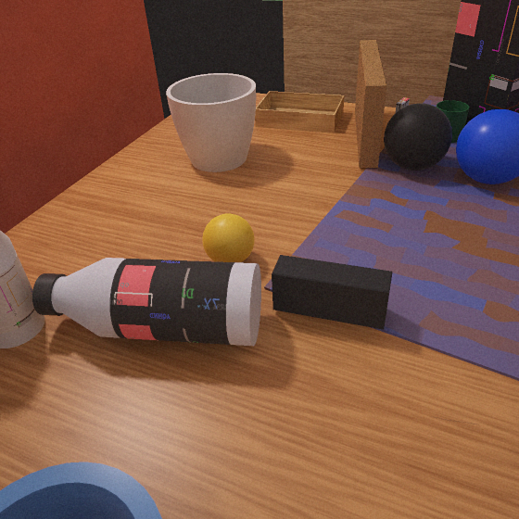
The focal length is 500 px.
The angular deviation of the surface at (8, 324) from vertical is 0°.
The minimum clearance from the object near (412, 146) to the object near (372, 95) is 0.3 centimetres.
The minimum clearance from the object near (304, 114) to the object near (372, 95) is 1.5 centimetres.
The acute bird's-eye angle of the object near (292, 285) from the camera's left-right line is 17°.
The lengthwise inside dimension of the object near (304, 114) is 9.8 centimetres.
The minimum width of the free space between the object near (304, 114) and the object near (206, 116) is 5.4 centimetres.
